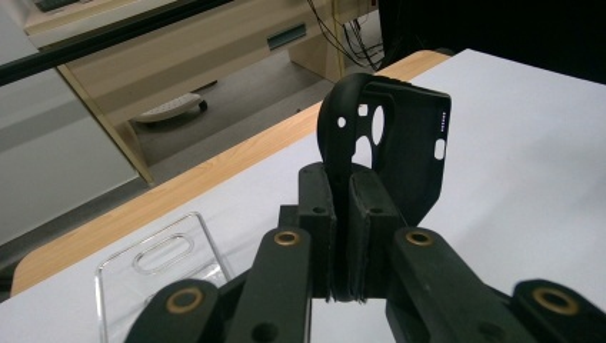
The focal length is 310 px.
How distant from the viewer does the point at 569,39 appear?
0.924 m

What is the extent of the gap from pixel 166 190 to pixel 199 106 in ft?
5.020

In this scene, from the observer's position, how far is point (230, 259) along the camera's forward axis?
0.344 m

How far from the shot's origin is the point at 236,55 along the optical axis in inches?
55.25

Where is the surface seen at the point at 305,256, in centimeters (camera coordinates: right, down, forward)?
(0.0, 1.8, 6.6)

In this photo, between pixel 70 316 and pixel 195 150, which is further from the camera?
pixel 195 150

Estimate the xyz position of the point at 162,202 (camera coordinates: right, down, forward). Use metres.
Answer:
(-0.211, 0.046, 0.462)

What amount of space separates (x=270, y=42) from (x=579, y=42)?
1.135 m

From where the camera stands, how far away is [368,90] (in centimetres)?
11.8

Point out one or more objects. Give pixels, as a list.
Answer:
- clear case [160,260]

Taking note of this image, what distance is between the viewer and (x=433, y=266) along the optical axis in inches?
2.42

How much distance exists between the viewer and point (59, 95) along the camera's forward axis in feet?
3.651

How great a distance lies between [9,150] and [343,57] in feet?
4.981

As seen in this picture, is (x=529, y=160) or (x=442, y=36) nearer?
(x=529, y=160)

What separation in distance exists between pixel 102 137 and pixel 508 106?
1.392 meters

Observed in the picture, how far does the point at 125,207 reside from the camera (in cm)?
47.2

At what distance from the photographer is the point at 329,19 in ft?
5.029

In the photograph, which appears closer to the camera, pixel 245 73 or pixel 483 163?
pixel 483 163
